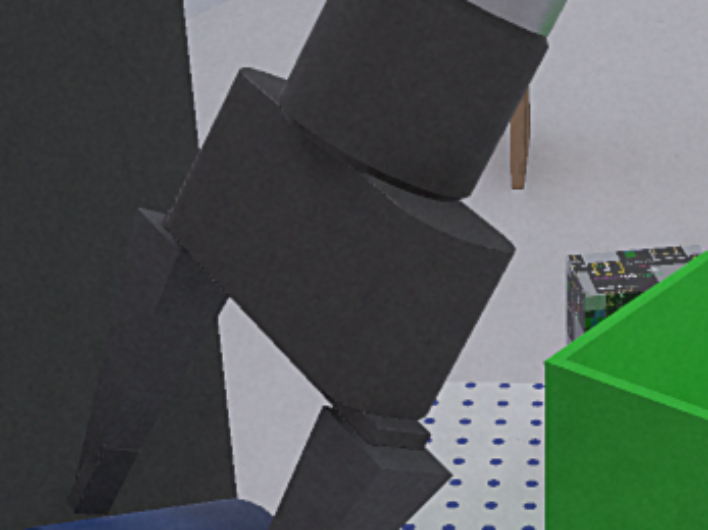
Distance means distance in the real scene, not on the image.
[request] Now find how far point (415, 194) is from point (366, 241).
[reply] 2.4 cm
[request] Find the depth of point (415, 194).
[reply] 42.0 cm
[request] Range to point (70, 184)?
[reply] 86.3 cm
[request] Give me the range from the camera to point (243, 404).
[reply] 271.4 cm
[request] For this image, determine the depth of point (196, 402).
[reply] 113.7 cm
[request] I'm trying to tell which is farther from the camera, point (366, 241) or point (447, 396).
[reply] point (447, 396)
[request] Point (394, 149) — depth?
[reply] 41.0 cm
